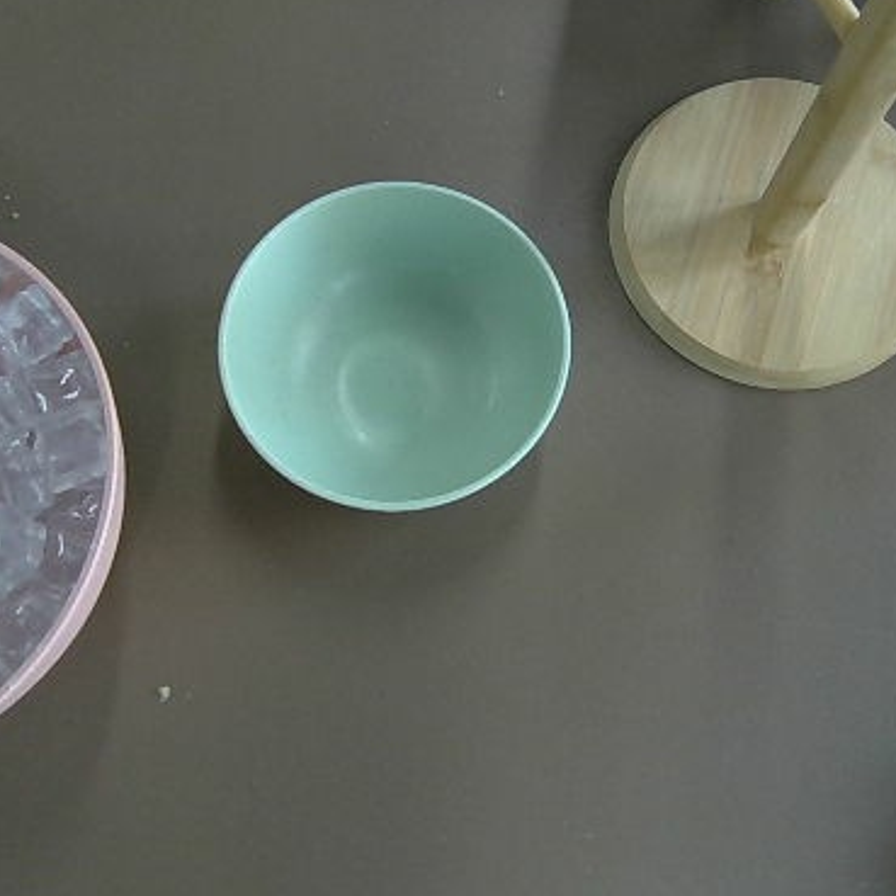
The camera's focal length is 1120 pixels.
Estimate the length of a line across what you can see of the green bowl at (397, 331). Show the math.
True size ≈ 13.3 cm
Edge pixels: (219, 347), (569, 347)
Size in the image = 569 − 219 = 350 px
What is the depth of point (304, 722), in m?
0.439
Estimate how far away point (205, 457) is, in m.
0.471
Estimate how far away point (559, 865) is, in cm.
42.6
